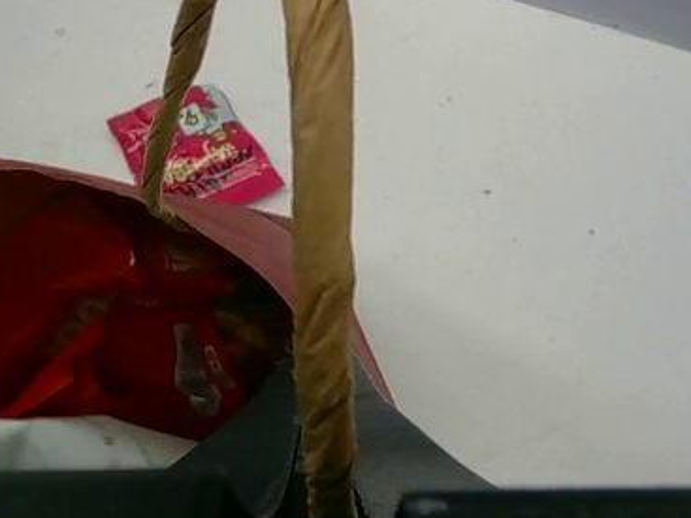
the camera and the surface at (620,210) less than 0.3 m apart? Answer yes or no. No
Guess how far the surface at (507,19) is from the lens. About 59 cm
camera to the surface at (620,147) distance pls About 55 cm
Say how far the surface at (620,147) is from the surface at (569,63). About 8 cm
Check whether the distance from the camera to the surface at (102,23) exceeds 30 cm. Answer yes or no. Yes
